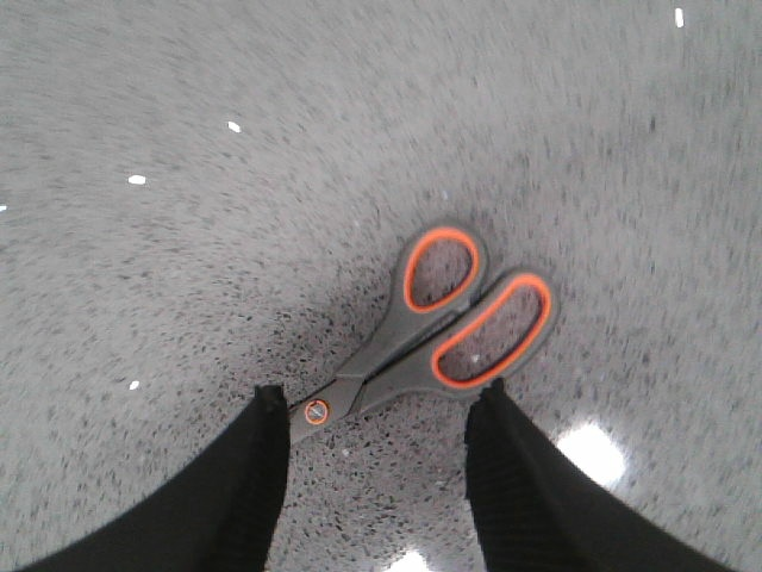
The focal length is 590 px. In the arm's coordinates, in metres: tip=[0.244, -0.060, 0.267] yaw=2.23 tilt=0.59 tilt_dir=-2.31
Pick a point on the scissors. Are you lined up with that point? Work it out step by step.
Scissors: at (395, 364)
Where the gripper would land: (409, 411)
Gap right in the image: about -0.006 m
Gap up in the image: about 0.021 m
Image right, in the arm's axes = (cos(yaw), sin(yaw)) = (cos(2.23), sin(2.23)) = (-0.612, 0.790)
Image up, in the arm's axes = (-sin(yaw), cos(yaw)) = (-0.790, -0.612)
Move = gap right * image right + gap up * image up = -0.006 * (-0.612, 0.790) + 0.021 * (-0.790, -0.612) = (-0.013, -0.018) m
New position = tip + move = (0.244, -0.060) + (-0.013, -0.018) = (0.231, -0.078) m
Length of the move = sqrt((-0.013)^2 + (-0.018)^2) = 0.022 m
Lined up (within 0.02 m)? 0.022 >= 0.02, so no
